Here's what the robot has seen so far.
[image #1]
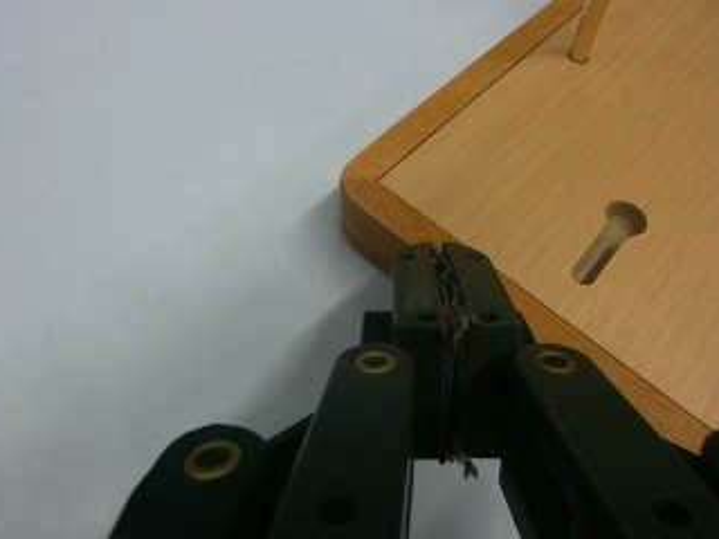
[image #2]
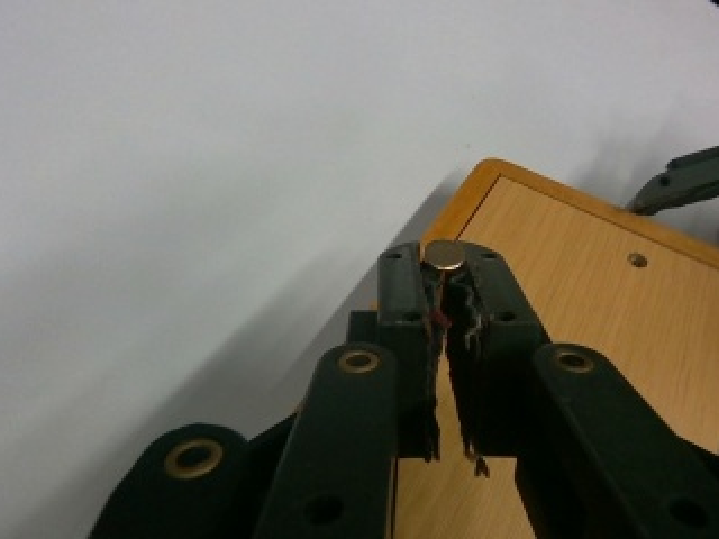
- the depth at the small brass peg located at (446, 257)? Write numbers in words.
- eight centimetres
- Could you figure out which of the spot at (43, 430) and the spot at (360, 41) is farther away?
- the spot at (360, 41)
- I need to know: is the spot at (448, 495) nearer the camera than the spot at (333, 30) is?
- yes
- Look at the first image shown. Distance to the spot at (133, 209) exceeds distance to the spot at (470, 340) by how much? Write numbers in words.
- seven centimetres
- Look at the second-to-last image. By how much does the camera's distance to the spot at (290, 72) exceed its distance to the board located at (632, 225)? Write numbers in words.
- five centimetres
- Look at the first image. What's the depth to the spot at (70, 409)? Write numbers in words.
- eleven centimetres
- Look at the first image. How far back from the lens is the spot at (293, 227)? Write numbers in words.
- fourteen centimetres
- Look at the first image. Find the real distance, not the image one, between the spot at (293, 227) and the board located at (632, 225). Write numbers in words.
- nine centimetres
